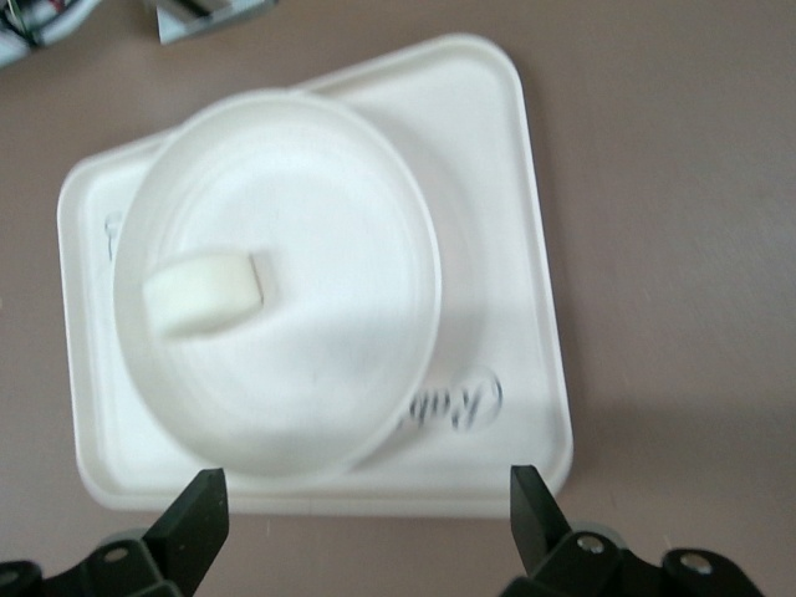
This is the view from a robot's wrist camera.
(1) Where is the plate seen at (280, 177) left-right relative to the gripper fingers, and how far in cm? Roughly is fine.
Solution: Left 5 centimetres
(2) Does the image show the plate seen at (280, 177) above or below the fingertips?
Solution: Above
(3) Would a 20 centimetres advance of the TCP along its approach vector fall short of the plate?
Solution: No
